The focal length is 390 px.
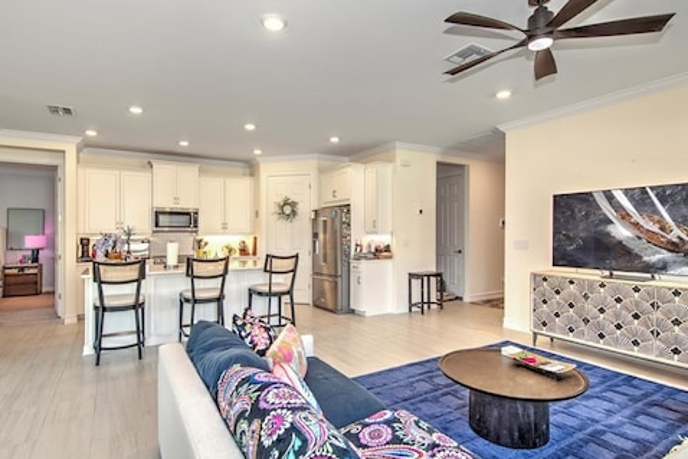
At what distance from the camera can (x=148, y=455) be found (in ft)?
7.50

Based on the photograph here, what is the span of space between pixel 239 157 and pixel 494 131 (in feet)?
14.9

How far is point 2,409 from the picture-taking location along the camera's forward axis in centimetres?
284

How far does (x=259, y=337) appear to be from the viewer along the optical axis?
6.99 ft

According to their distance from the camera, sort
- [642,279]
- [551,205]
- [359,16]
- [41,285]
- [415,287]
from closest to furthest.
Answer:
[359,16], [642,279], [551,205], [415,287], [41,285]

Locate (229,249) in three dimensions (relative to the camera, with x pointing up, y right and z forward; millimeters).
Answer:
(-402, -2227, 7482)

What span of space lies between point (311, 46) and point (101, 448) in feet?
10.3

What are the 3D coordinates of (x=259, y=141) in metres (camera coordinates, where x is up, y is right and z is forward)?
(1.39, -1.34, 6.18)

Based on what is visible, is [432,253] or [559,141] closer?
[559,141]

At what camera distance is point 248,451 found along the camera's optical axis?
1101 mm

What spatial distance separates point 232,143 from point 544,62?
4.81 m

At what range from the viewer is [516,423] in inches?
91.6

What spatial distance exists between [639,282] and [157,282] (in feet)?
16.6

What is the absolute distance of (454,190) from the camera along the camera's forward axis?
7.90 m

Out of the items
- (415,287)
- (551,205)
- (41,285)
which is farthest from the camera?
(41,285)

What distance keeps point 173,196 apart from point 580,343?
6408 millimetres

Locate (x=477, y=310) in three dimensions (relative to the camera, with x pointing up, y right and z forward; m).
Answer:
(-1.39, 2.28, 6.57)

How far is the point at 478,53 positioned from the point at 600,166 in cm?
224

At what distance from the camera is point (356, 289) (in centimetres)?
633

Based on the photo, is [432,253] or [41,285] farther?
[41,285]

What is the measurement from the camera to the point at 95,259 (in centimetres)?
404

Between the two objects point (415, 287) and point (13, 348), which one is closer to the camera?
point (13, 348)

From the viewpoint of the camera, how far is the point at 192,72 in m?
3.53
